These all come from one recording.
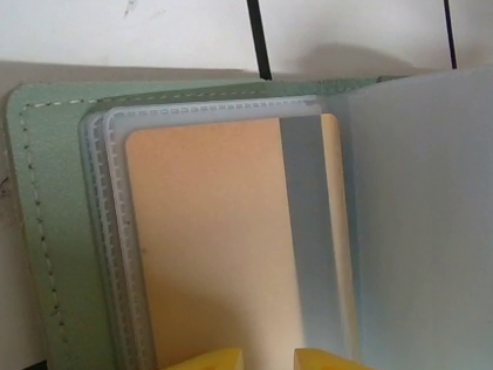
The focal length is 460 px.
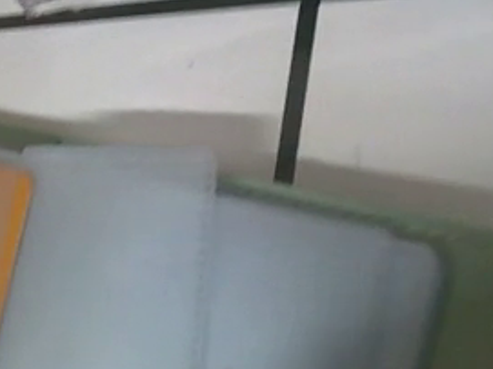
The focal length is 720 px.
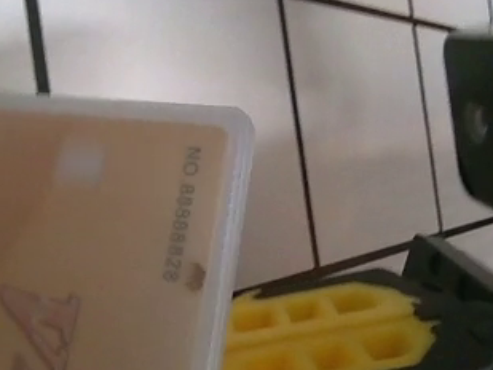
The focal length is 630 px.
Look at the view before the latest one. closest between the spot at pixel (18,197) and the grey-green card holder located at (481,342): The grey-green card holder located at (481,342).
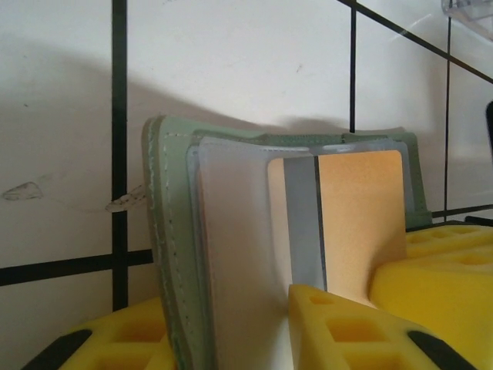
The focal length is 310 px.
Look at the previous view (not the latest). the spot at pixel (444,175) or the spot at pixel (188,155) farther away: The spot at pixel (444,175).
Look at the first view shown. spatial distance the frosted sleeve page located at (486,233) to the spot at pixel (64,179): 9.7 centimeters.
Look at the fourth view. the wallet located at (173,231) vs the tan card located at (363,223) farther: The tan card.
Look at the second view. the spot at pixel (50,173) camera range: 12.7 centimeters.
